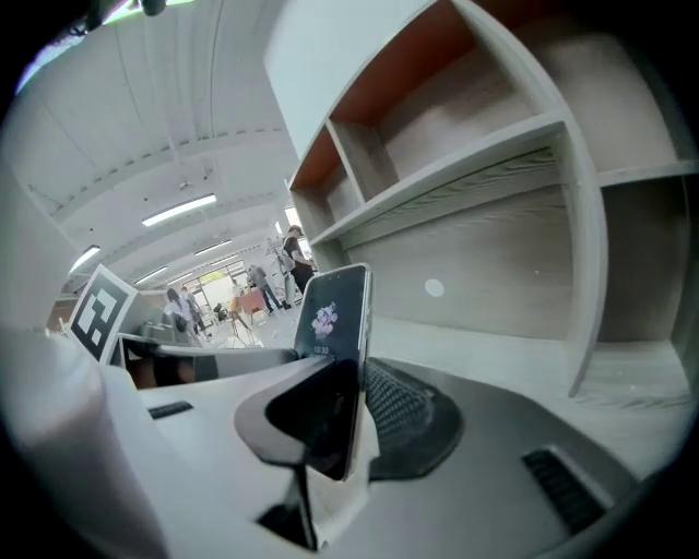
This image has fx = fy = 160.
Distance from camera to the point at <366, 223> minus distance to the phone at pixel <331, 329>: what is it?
about 12.8 inches
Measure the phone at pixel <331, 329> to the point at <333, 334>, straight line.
about 0.2 inches
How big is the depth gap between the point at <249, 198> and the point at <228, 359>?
about 118.7 inches
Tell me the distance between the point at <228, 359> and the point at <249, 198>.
about 162.1 inches
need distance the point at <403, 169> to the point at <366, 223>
about 6.8 inches
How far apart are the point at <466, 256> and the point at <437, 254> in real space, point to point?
about 2.6 inches
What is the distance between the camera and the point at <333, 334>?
about 4.9 inches
